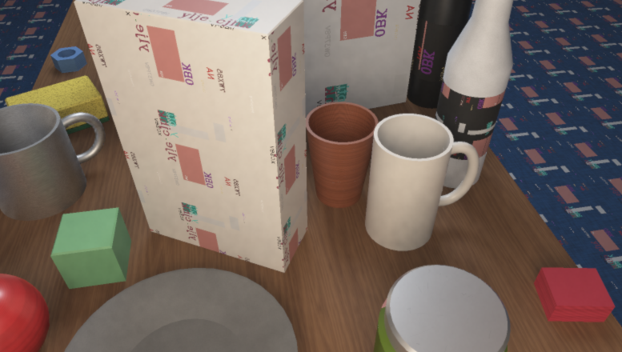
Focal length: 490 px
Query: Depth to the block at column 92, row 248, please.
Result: 40.4 cm
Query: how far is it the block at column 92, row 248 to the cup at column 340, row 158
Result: 22.5 cm
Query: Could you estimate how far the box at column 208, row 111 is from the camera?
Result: 34.8 cm
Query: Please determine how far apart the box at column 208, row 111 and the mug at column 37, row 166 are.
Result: 21.9 cm
